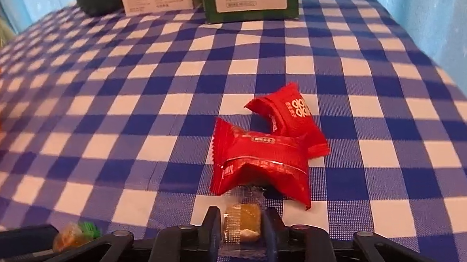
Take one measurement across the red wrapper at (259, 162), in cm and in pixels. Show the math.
Real size ≈ 5.7 cm
Endpoints: (213, 155), (307, 170)
Size in the image = sqrt((307 - 213)^2 + (170 - 155)^2) = 95 px
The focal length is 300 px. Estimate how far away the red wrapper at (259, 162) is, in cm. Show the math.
Distance from the camera = focal length * real size / size in the image = 300 * 5.7 / 95 = 18.0 cm
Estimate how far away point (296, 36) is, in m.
0.329
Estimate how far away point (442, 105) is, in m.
0.231
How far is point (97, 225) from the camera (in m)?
0.179
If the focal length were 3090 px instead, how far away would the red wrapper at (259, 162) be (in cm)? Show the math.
Distance from the camera = focal length * real size / size in the image = 3090 * 5.7 / 95 = 185.4 cm
